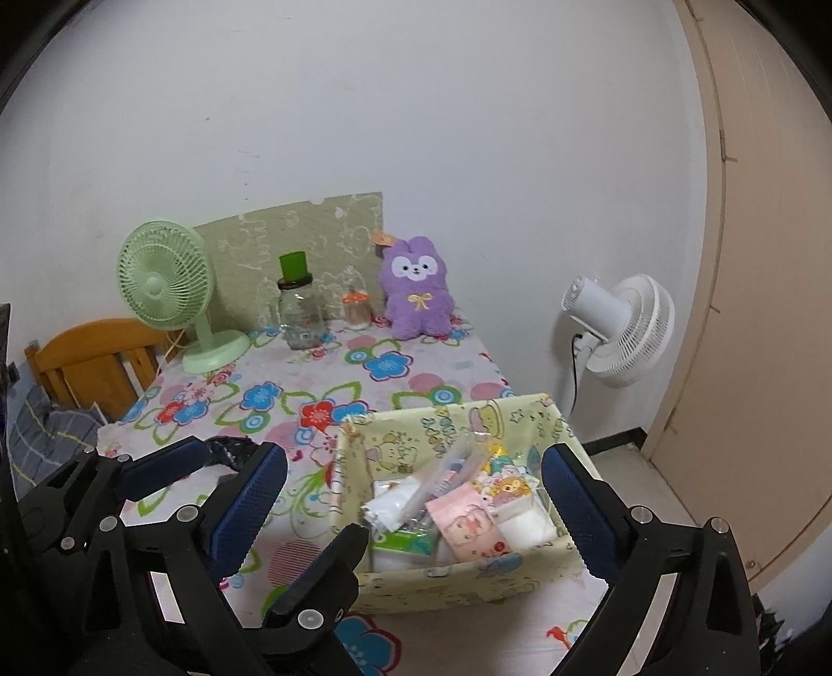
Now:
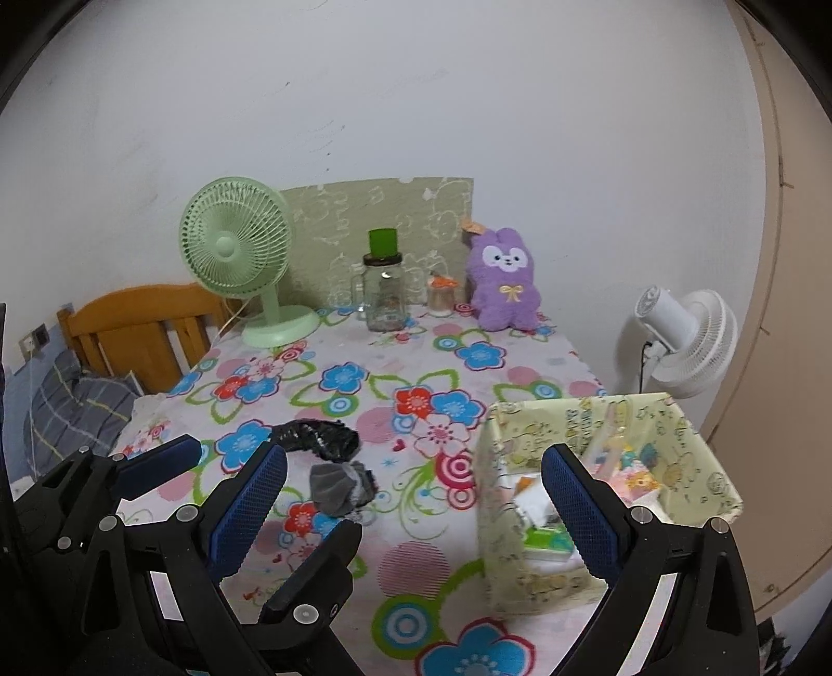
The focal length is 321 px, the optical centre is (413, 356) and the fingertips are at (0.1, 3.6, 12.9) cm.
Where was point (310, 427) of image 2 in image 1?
[220, 443]
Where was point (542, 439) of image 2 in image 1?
[404, 446]
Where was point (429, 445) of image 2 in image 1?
[324, 455]
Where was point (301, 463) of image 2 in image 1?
[218, 475]
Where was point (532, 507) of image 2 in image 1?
[383, 511]
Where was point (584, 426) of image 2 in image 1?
[447, 433]
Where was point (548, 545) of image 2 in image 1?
[404, 547]
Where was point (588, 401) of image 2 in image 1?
[444, 409]
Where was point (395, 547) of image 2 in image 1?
[284, 545]
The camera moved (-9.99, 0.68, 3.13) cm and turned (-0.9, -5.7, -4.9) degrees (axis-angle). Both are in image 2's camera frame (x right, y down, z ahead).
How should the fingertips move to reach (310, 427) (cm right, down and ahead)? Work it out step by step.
Same point in image 1: (220, 443)
Lens distortion: too large to triangulate
Estimated depth ≈ 32.2 cm
Right of the camera ≈ -10.9 cm
Down from the camera ≈ 7.5 cm
Offset = (right, down, depth) − fingertips = (-10.9, 7.5, 32.2) − (0.1, 3.6, 12.9) = (-11.0, 3.9, 19.3) cm
Between the fingers? no
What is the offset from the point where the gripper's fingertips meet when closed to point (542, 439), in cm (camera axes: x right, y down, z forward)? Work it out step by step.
Same point in image 1: (404, 446)
Lens distortion: too large to triangulate
Estimated depth ≈ 26.1 cm
Right of the camera ≈ 11.4 cm
Down from the camera ≈ 7.3 cm
Offset = (right, down, depth) − fingertips = (11.4, 7.3, 26.1) − (0.1, 3.6, 12.9) = (11.3, 3.7, 13.2) cm
Between the fingers? no
